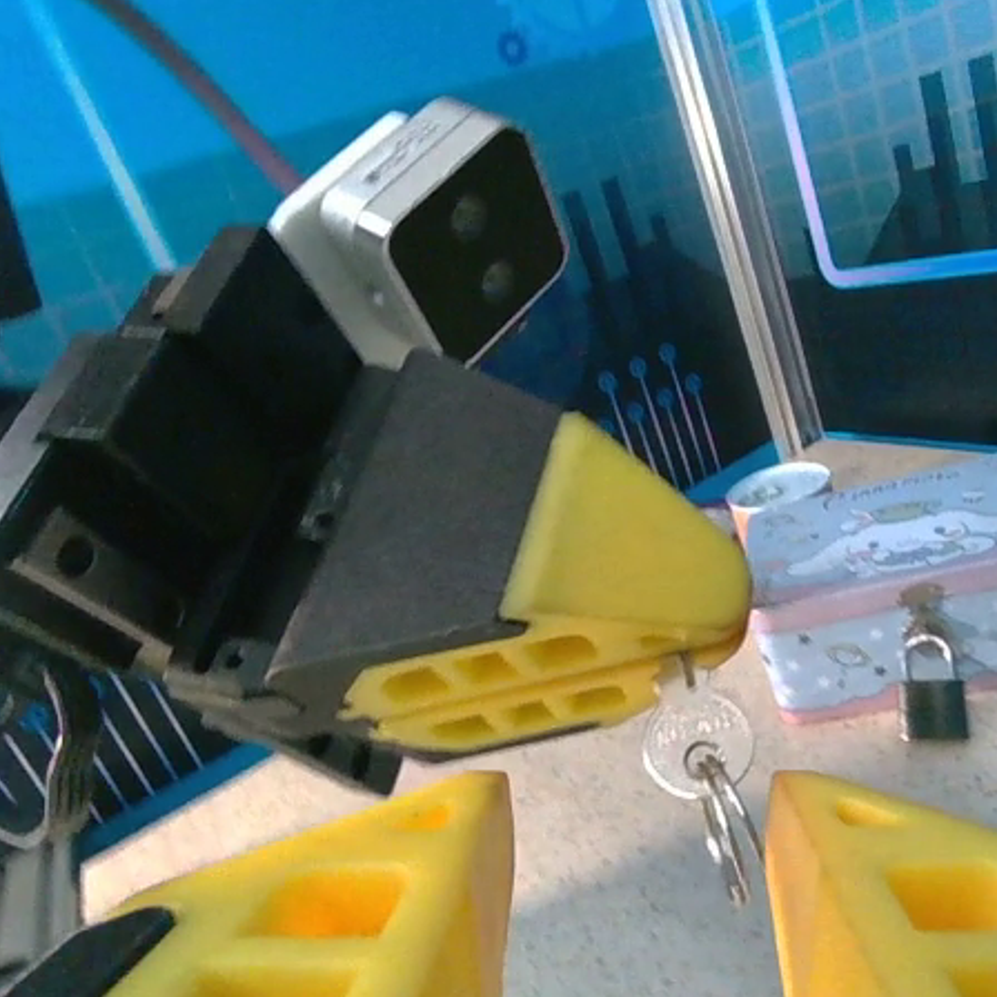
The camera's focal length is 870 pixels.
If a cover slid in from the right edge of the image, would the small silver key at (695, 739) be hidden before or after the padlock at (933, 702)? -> after
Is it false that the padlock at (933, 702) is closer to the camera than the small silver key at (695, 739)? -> yes
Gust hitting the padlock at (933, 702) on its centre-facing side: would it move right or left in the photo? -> right
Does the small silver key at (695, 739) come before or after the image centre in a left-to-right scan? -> after
